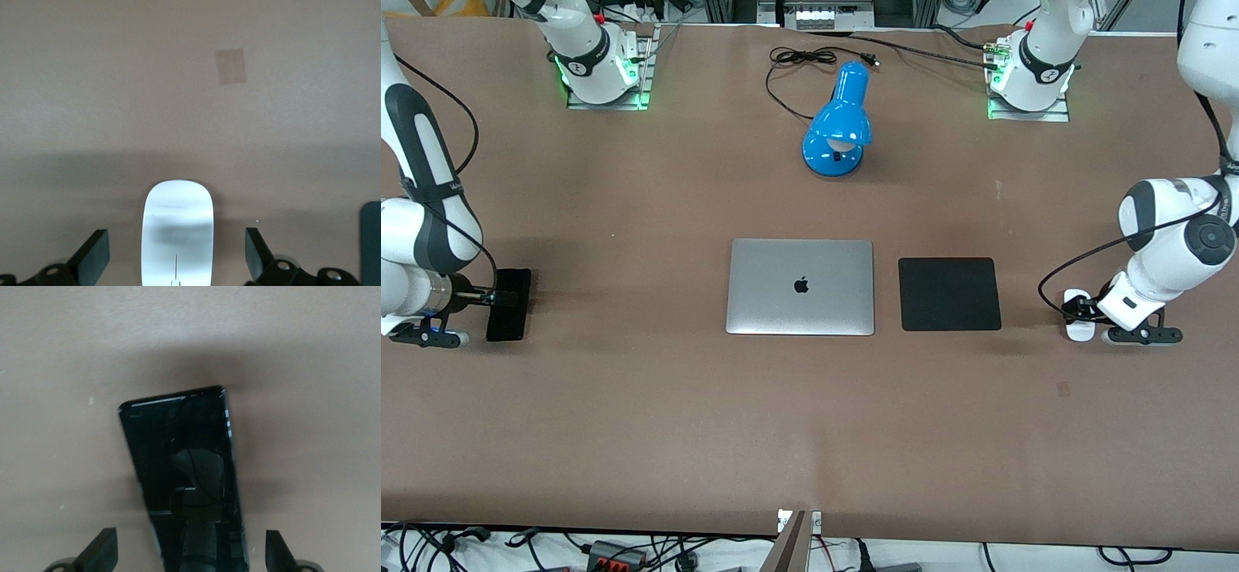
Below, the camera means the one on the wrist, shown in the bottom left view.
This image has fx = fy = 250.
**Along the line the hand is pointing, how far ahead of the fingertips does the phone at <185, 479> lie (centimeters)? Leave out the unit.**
2.0

